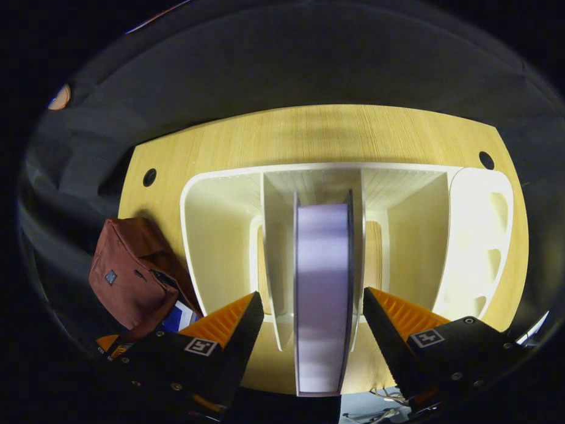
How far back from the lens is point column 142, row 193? about 43.2 cm
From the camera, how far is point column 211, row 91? about 26.4 cm
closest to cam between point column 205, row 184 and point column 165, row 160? point column 205, row 184
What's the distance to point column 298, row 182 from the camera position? about 17.2 cm
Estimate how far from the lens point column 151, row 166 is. about 44.7 cm
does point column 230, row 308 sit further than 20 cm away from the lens no
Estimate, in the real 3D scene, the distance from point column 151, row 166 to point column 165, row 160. about 6.3 cm
